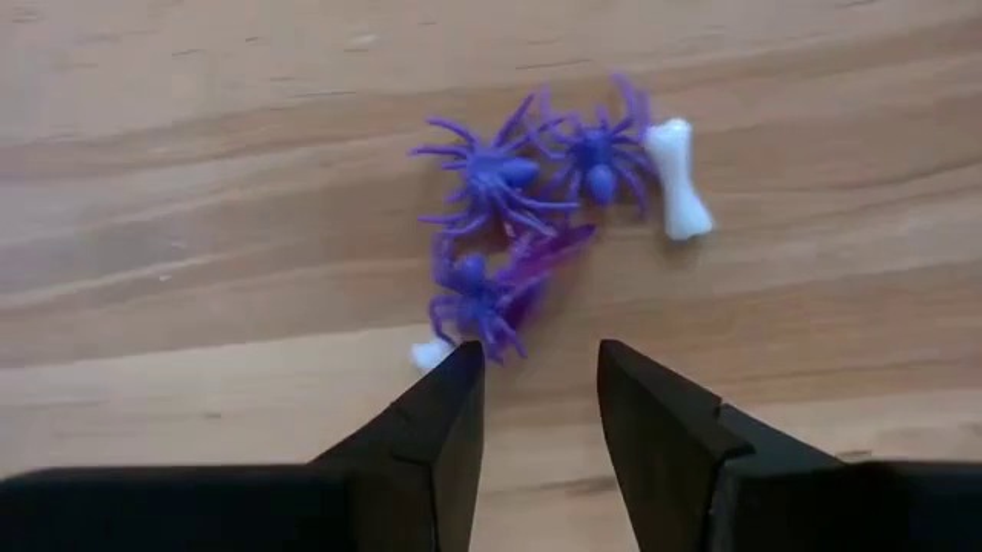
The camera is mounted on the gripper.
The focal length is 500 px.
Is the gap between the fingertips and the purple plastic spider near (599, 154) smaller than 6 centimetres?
Yes
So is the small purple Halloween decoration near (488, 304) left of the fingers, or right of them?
Left
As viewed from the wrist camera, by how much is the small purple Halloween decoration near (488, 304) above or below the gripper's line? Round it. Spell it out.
One centimetre up
